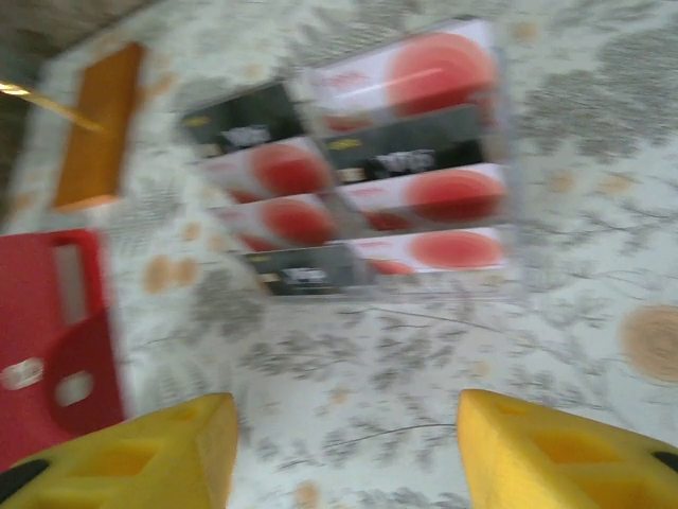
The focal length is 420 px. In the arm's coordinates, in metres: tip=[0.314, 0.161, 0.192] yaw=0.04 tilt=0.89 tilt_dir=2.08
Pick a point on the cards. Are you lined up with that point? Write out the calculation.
Cards: at (371, 159)
Going straight down, the gripper lands at: (493, 399)
Error right in the picture ≈ -0.035 m
Error up in the picture ≈ 0.127 m
Picture right, in the arm's axes = (cos(yaw), sin(yaw)) = (cos(0.04), sin(0.04)) = (0.999, 0.040)
Picture up, in the arm's axes = (-sin(yaw), cos(yaw)) = (-0.040, 0.999)
Move = error right × picture right + error up × picture up = -0.035 × (0.999, 0.040) + 0.127 × (-0.040, 0.999) = (-0.040, 0.125) m
Target = tip + move = (0.314, 0.161) + (-0.040, 0.125) = (0.274, 0.286) m
Distance to move = √((-0.040)² + 0.125²) = 0.131 m
Lined up (within 0.02 m)? 0.131 ≥ 0.02, so no
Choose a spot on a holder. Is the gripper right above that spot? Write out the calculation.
Holder: at (58, 340)
Going straight down, the gripper lands at: (493, 399)
Error right in the picture ≈ -0.122 m
Error up in the picture ≈ 0.024 m
Picture right, in the arm's axes = (cos(yaw), sin(yaw)) = (cos(0.04), sin(0.04)) = (0.999, 0.040)
Picture up, in the arm's axes = (-sin(yaw), cos(yaw)) = (-0.040, 0.999)
Move = error right × picture right + error up × picture up = -0.122 × (0.999, 0.040) + 0.024 × (-0.040, 0.999) = (-0.123, 0.019) m
Target = tip + move = (0.314, 0.161) + (-0.123, 0.019) = (0.191, 0.180) m
Distance to move = √((-0.123)² + 0.019²) = 0.124 m
Lined up (within 0.02 m)? 0.124 ≥ 0.02, so no
